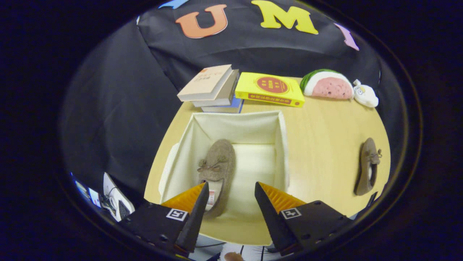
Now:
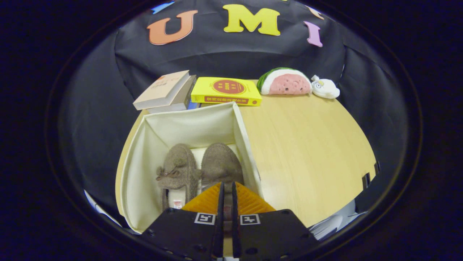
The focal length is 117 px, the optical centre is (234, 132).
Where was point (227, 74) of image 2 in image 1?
[269, 70]
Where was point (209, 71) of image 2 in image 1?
[251, 65]
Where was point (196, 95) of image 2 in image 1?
[240, 92]
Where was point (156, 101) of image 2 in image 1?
[201, 95]
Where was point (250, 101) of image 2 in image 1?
[293, 102]
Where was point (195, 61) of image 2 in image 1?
[236, 55]
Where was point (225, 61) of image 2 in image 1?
[267, 57]
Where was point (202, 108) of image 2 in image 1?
[249, 113]
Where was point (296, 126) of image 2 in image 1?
[332, 133]
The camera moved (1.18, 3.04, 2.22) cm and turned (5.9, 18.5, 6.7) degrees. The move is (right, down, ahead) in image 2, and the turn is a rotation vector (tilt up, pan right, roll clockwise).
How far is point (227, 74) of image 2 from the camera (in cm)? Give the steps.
Match in image 1: (269, 70)
Lens distortion: too large to triangulate
Depth ≈ 66.9 cm
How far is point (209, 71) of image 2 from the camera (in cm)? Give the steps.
Match in image 1: (251, 65)
Lens distortion: too large to triangulate
Depth ≈ 63.3 cm
